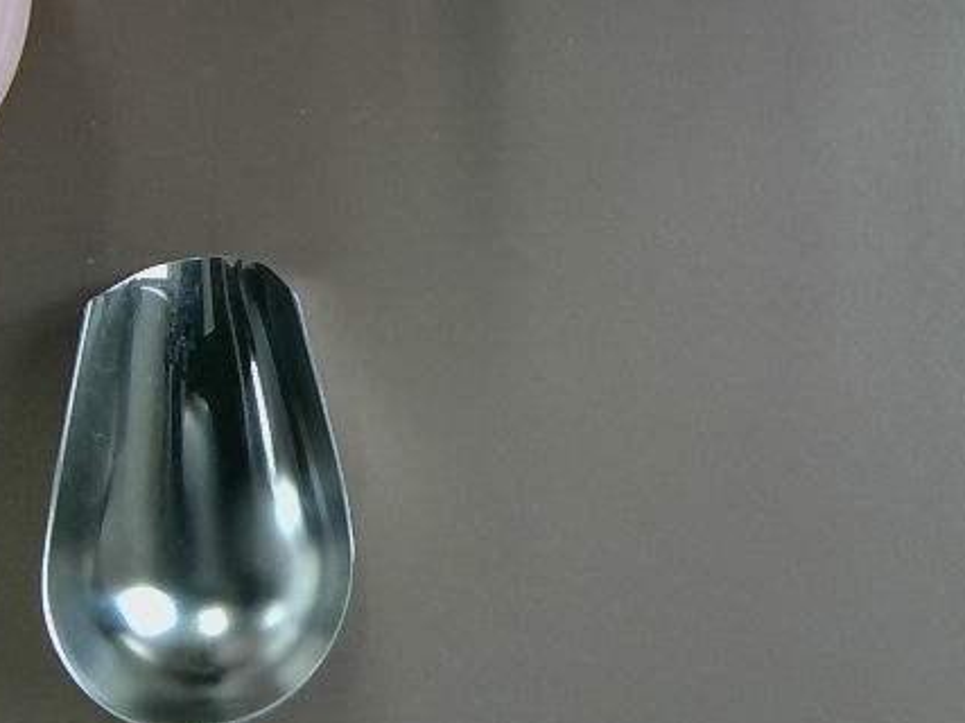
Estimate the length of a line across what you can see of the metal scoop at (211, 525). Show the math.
Actual size: about 9.7 cm
Opposite edges: (46, 525), (351, 525)
Apparent size = 351 - 46 = 305 px
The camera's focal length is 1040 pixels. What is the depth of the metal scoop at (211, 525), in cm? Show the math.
Distance from the camera = focal length * actual size / apparent size = 1040 * 9.7 / 305 = 33.1 cm
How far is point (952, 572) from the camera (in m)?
0.378
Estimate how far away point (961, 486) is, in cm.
37.7
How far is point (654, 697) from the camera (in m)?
0.375
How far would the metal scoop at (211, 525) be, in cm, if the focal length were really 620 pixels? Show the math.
Distance from the camera = focal length * actual size / apparent size = 620 * 9.7 / 305 = 19.7 cm
